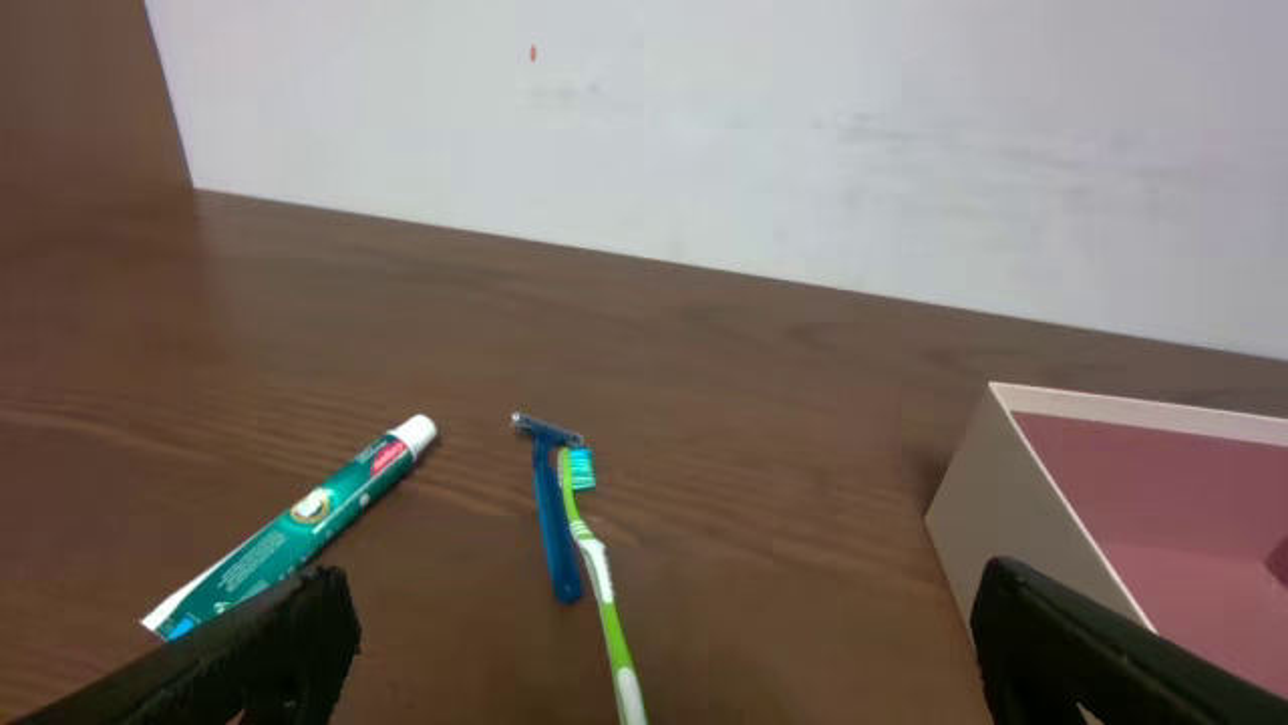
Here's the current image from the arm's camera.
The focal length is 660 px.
<question>For the toothpaste tube to come early in a sideways sweep across the picture, which side should the sweep start on, left or right?</question>
<answer>left</answer>
<question>For a grab at the centre of this view, which way would the grab be too far relative to the toothpaste tube, right or left?</question>
<answer>right</answer>
